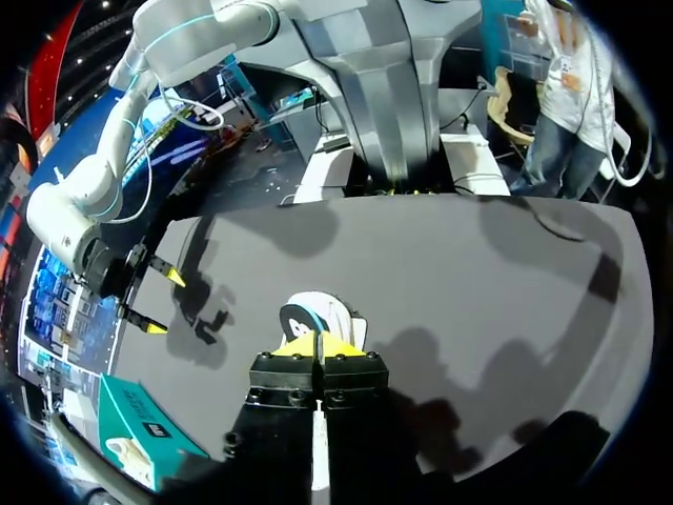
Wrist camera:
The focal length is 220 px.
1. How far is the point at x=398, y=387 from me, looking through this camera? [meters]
0.254 m
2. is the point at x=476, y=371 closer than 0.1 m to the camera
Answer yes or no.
No
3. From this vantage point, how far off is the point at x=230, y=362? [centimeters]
35.9 cm
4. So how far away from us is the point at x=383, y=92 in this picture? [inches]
18.3 in
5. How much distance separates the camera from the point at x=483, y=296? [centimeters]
27.2 cm
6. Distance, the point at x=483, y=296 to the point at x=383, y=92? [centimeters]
53.1 cm
